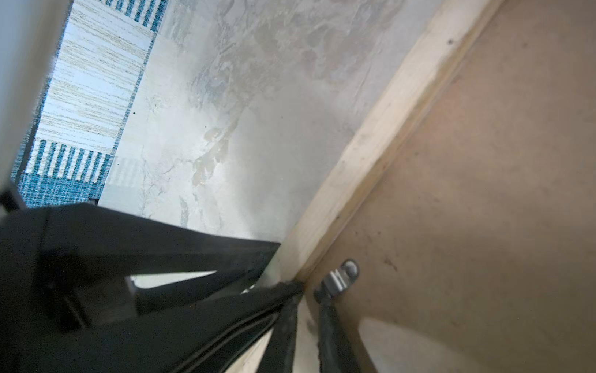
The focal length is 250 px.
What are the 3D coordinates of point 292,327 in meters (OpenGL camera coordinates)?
(-0.002, -0.041, -0.080)

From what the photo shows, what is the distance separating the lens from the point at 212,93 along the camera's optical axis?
0.230 meters

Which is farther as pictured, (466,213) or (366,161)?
(366,161)

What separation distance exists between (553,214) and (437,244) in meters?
0.030

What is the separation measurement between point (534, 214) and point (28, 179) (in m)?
0.713

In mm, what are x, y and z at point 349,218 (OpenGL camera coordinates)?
(21, -12, -103)

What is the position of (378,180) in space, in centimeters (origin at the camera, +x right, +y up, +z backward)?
(3.2, 0.2, -9.6)

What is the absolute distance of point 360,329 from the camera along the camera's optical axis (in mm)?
94

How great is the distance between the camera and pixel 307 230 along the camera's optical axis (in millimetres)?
110

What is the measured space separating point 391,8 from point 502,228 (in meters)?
0.101

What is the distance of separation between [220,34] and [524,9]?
0.241m

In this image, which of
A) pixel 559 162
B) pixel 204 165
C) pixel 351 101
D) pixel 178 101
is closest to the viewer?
pixel 559 162

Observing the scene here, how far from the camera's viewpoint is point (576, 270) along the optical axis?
0.194 ft

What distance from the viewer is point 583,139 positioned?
0.059 m

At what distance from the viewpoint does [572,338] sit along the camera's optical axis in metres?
0.059

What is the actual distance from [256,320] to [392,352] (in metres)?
0.049

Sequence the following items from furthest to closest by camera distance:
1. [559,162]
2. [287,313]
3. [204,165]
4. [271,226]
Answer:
[204,165] → [271,226] → [287,313] → [559,162]

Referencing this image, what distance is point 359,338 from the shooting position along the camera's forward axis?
9.4cm

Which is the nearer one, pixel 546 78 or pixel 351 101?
pixel 546 78

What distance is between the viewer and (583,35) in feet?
0.200

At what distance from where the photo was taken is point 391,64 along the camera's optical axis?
108 mm

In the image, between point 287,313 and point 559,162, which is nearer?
point 559,162

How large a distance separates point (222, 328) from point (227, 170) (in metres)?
0.125
